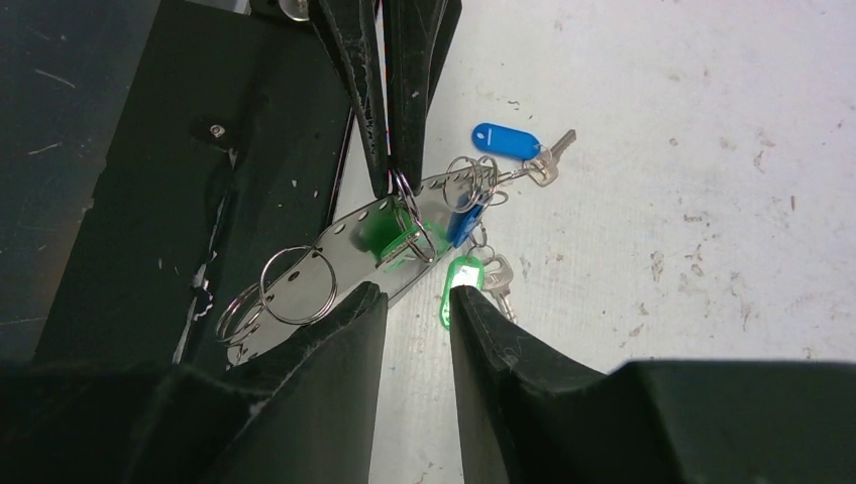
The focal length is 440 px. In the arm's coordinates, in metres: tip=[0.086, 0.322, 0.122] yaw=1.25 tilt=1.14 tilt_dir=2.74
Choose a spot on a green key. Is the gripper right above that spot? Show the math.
Green key: at (464, 274)
Where the gripper would land: (384, 322)
Error right in the picture ≈ 0.051 m
Error up in the picture ≈ 0.031 m
Picture right, in the arm's axes = (cos(yaw), sin(yaw)) = (cos(1.25), sin(1.25)) = (0.315, 0.949)
Picture up, in the arm's axes = (-sin(yaw), cos(yaw)) = (-0.949, 0.315)
Move = error right × picture right + error up × picture up = 0.051 × (0.315, 0.949) + 0.031 × (-0.949, 0.315) = (-0.013, 0.058) m
Target = tip + move = (0.086, 0.322) + (-0.013, 0.058) = (0.073, 0.380) m
Distance to move = √((-0.013)² + 0.058²) = 0.059 m
Lined up (within 0.02 m)? 0.059 ≥ 0.02, so no
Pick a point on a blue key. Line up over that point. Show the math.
Blue key: at (498, 140)
Where the gripper would land: (384, 322)
Error right in the picture ≈ 0.075 m
Error up in the picture ≈ 0.125 m
Picture right, in the arm's axes = (cos(yaw), sin(yaw)) = (cos(1.25), sin(1.25)) = (0.315, 0.949)
Picture up, in the arm's axes = (-sin(yaw), cos(yaw)) = (-0.949, 0.315)
Move = error right × picture right + error up × picture up = 0.075 × (0.315, 0.949) + 0.125 × (-0.949, 0.315) = (-0.095, 0.111) m
Target = tip + move = (0.086, 0.322) + (-0.095, 0.111) = (-0.009, 0.433) m
Distance to move = √((-0.095)² + 0.111²) = 0.146 m
Lined up before moving (within 0.02 m)? 0.146 ≥ 0.02, so no
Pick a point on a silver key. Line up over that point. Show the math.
Silver key: at (542, 165)
Where the gripper would land: (384, 322)
Error right in the picture ≈ 0.109 m
Error up in the picture ≈ 0.110 m
Picture right, in the arm's axes = (cos(yaw), sin(yaw)) = (cos(1.25), sin(1.25)) = (0.315, 0.949)
Picture up, in the arm's axes = (-sin(yaw), cos(yaw)) = (-0.949, 0.315)
Move = error right × picture right + error up × picture up = 0.109 × (0.315, 0.949) + 0.110 × (-0.949, 0.315) = (-0.070, 0.138) m
Target = tip + move = (0.086, 0.322) + (-0.070, 0.138) = (0.016, 0.460) m
Distance to move = √((-0.070)² + 0.138²) = 0.155 m
Lined up before moving (within 0.02 m)? 0.155 ≥ 0.02, so no
